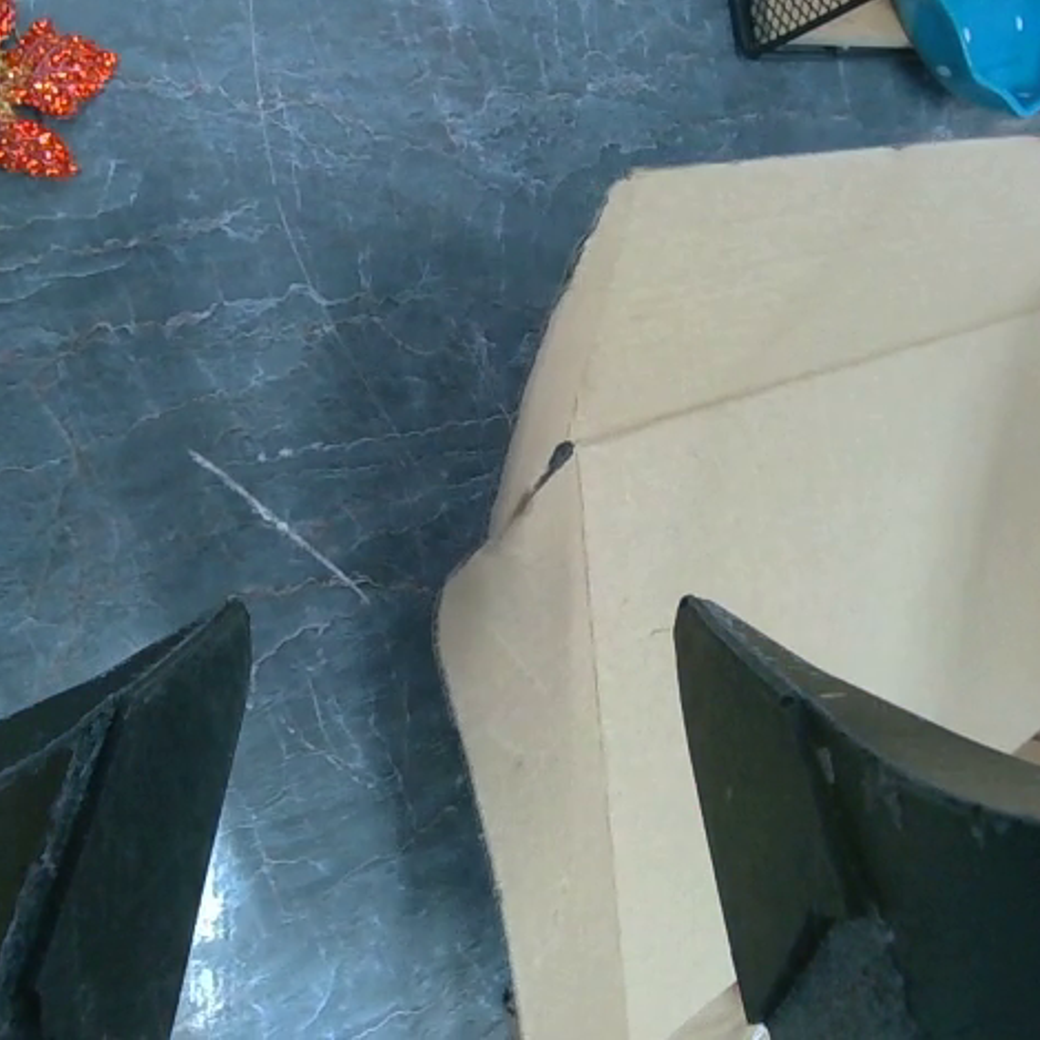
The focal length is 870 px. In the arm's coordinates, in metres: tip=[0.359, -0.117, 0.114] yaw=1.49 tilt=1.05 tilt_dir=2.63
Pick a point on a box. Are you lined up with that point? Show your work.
Box: pixel (835, 392)
Where the gripper would land if lowered straight down: (240, 592)
Error right in the image ≈ 0.135 m
Error up in the image ≈ 0.054 m
Image right, in the arm's axes = (cos(yaw), sin(yaw)) = (cos(1.49), sin(1.49)) = (0.081, 0.997)
Image up, in the arm's axes = (-sin(yaw), cos(yaw)) = (-0.997, 0.081)
Move = error right × image right + error up × image up = 0.135 × (0.081, 0.997) + 0.054 × (-0.997, 0.081) = (-0.043, 0.139) m
Goal = tip + move = (0.359, -0.117) + (-0.043, 0.139) = (0.316, 0.022) m
Distance to move = √((-0.043)² + 0.139²) = 0.145 m
Lined up (within 0.02 m)? 0.145 ≥ 0.02, so no
